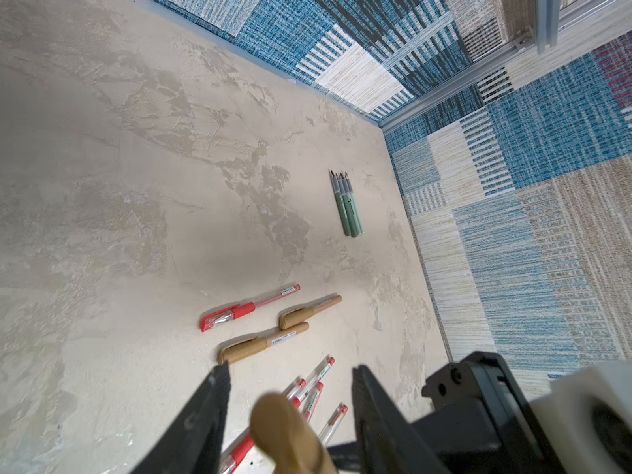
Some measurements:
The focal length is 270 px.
The image puts pixel (142, 294) at a depth of 227 mm.
Between pixel (319, 425) and pixel (565, 96), the one more in the foreground is pixel (319, 425).
The camera is separated from pixel (4, 377) by 155 mm.
Of pixel (558, 95) and pixel (21, 309), the camera is farther from pixel (558, 95).
